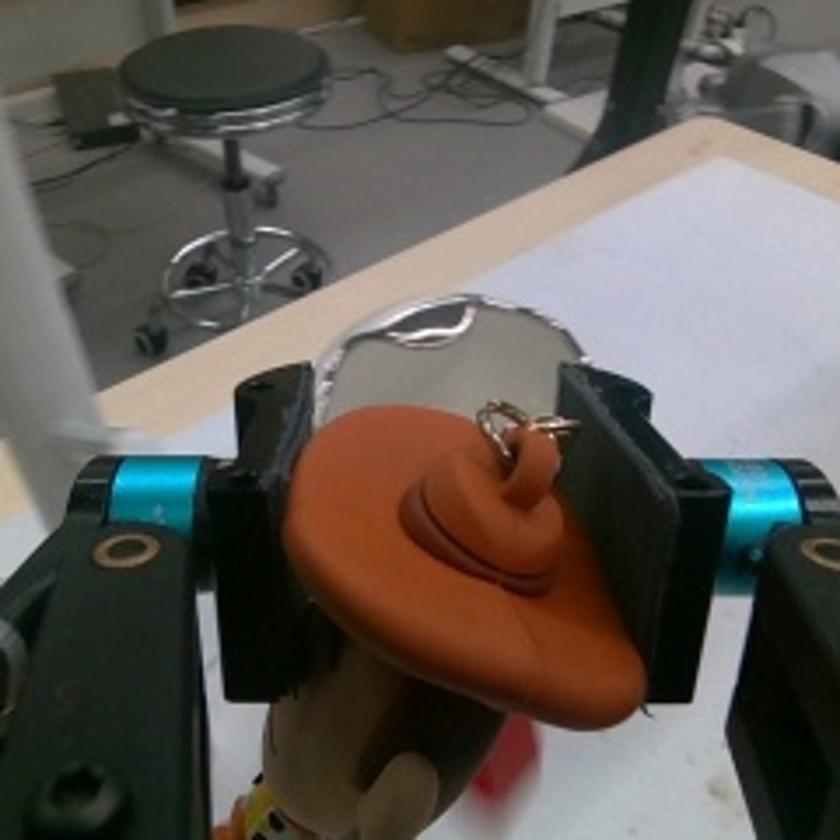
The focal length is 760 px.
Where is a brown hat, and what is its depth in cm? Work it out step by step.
Position in the image: (435, 547)
Edge pixels: (289, 504), (608, 595)
Span in pixels = √((608 - 289)² + (595 - 504)²) = 332 px
Real span ≈ 3.9 cm
Depth = focal length · real span / span in pixels = 760 · 3.9 / 332 = 8.9 cm
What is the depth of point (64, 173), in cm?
194.3
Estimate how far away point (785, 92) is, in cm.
180.5
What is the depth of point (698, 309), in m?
0.50
